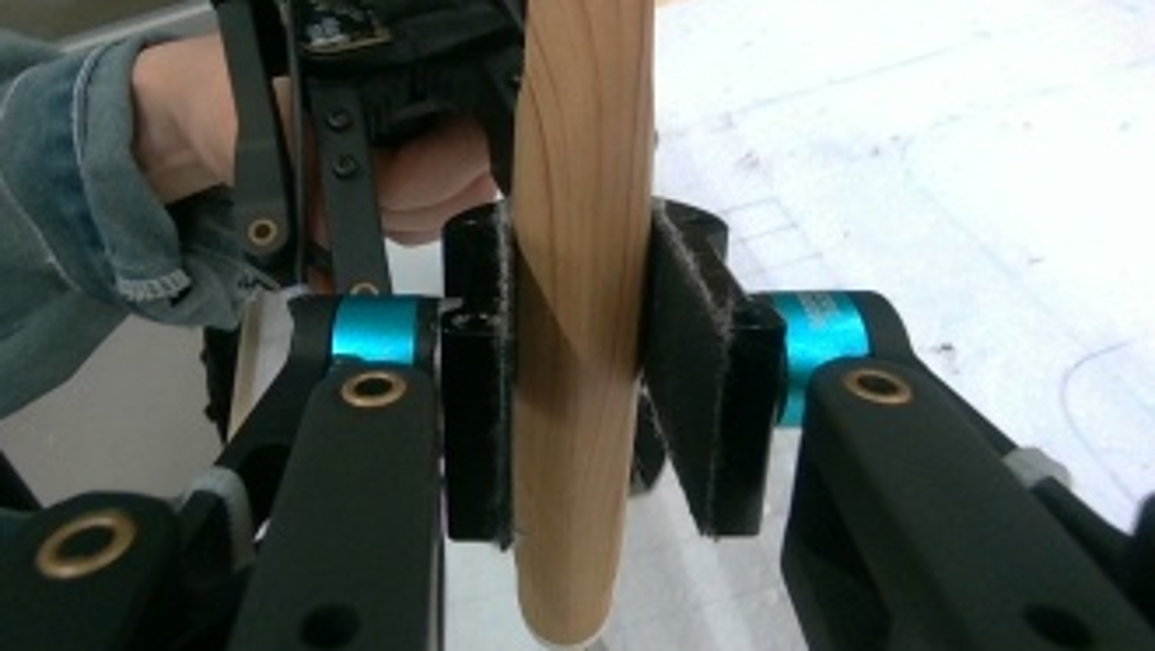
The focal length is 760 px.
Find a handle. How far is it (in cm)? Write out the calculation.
Location: (582, 169)
Edge pixels: (511, 231), (648, 233)
Size in the image = √((648 − 511)² + (233 − 231)²) = 137 px
Physical size ≈ 1.5 cm
Depth = focal length × physical size ÷ size in the image = 760 × 1.5 ÷ 137 = 8.3 cm
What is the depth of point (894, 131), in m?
0.355
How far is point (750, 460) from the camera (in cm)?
7.7
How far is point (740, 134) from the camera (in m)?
0.379
